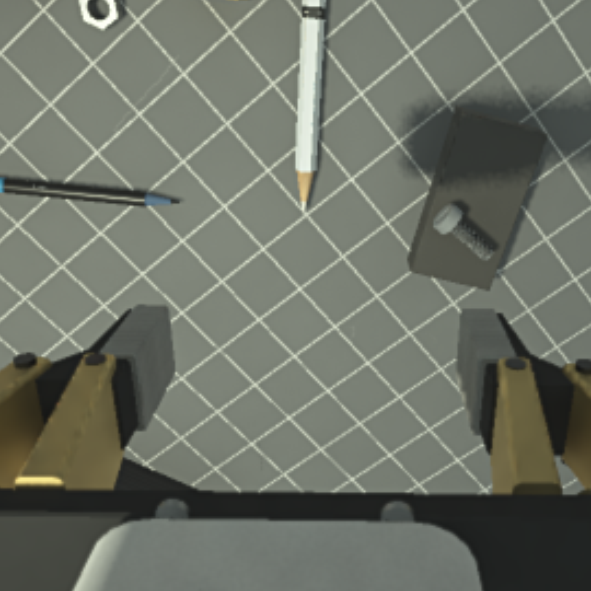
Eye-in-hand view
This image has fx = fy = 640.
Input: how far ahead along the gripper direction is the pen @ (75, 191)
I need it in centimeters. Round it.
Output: 17 cm
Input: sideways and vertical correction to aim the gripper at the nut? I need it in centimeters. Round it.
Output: Left by 11 cm, up by 8 cm
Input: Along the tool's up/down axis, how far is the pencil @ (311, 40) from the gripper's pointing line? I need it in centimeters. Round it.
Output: Up by 7 cm
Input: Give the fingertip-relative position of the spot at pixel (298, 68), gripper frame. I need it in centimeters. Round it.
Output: Left by 2 cm, up by 6 cm, forward by 18 cm
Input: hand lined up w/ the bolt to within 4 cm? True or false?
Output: False
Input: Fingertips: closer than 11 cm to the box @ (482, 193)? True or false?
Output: False
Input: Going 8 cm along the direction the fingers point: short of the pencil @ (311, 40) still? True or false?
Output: True
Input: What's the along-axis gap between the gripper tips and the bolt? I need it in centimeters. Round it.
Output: 16 cm
